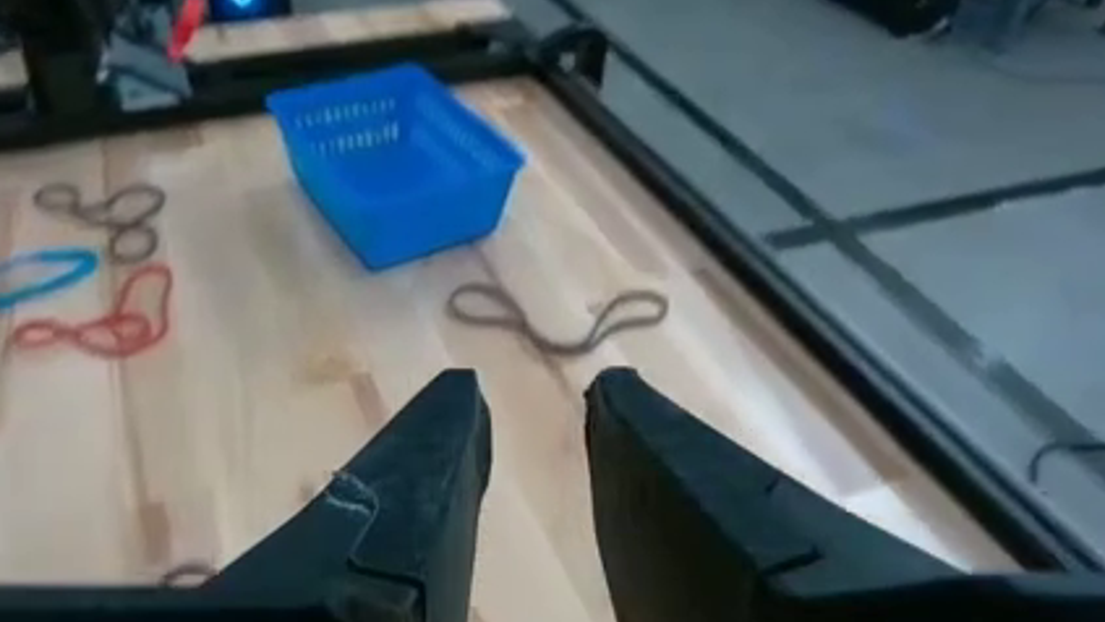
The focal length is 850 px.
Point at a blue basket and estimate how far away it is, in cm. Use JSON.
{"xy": [403, 165], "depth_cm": 60.5}
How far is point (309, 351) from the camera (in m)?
0.455
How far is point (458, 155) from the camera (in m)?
0.572
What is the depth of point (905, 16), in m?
2.954
